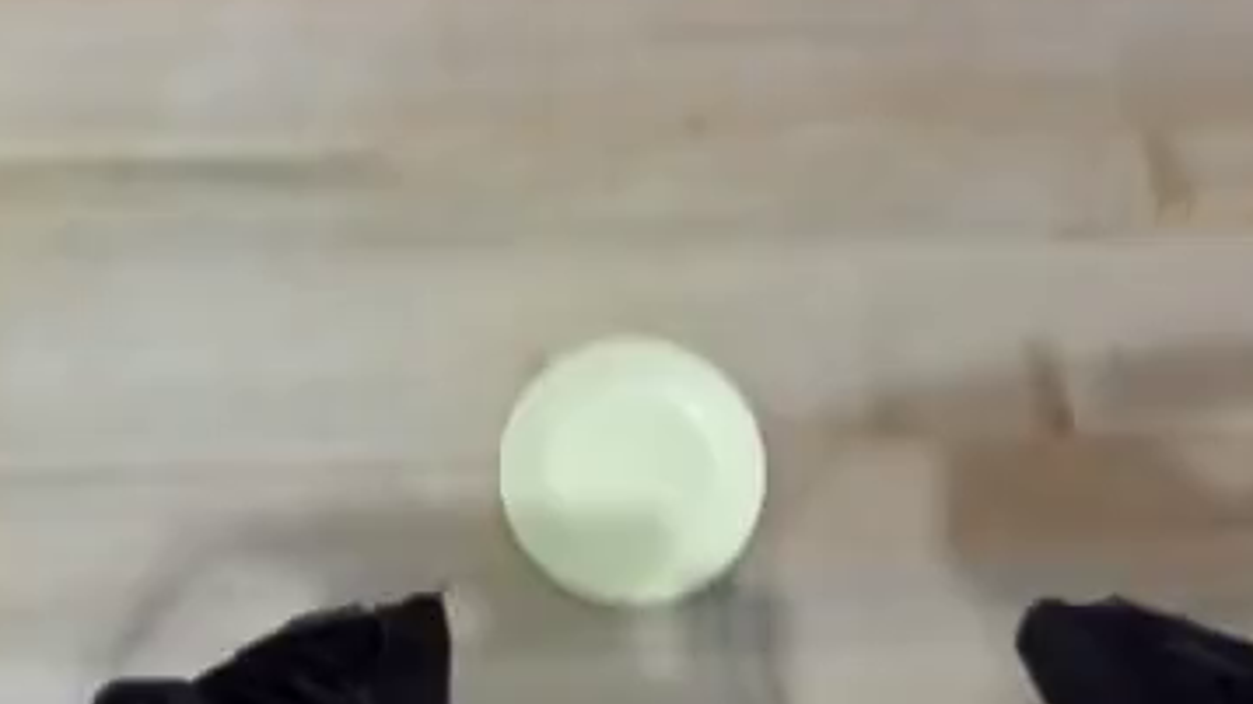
The real-world width of the plate is close to 0.116 m.
